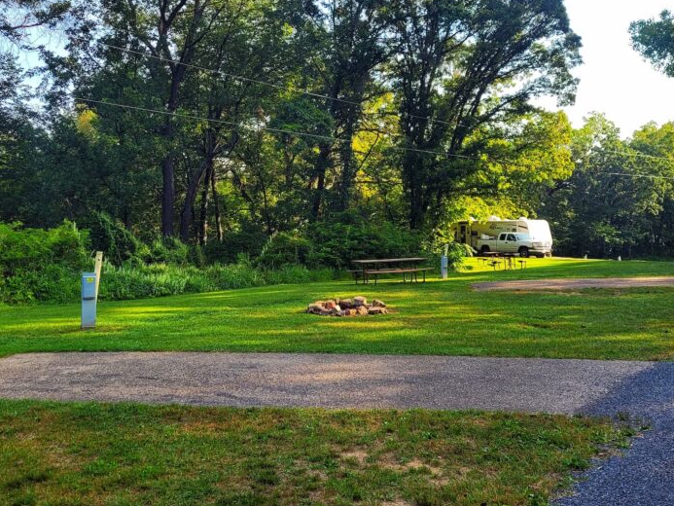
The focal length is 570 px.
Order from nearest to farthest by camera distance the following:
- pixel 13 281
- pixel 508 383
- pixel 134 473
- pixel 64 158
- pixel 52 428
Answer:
pixel 134 473 → pixel 52 428 → pixel 508 383 → pixel 13 281 → pixel 64 158

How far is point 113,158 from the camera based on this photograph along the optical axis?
2182 centimetres

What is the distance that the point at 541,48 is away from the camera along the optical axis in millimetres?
28575

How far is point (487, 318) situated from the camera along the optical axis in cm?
995

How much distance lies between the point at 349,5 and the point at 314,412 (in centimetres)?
2732

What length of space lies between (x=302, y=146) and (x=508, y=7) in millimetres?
12358

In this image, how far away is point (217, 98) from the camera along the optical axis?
1002 inches

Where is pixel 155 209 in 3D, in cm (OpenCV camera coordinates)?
(-1019, -244, 3157)

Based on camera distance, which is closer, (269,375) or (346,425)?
(346,425)

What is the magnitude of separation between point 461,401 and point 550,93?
27.7 meters

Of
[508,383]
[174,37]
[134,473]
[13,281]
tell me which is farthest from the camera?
[174,37]

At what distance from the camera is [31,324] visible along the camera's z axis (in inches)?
389

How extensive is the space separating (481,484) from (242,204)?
33.5 meters

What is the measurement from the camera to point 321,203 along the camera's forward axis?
90.2 ft

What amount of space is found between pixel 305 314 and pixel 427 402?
6.11 meters

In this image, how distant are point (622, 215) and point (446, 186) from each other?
103 feet

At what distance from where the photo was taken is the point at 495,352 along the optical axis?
699 centimetres

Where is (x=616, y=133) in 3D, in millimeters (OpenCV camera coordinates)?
(26935, -11543, 55168)

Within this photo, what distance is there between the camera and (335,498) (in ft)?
10.3

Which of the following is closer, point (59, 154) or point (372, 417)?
point (372, 417)

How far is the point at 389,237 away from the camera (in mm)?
24718

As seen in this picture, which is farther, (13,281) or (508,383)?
(13,281)

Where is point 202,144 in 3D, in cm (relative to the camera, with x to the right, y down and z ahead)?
(-668, -541, 2800)
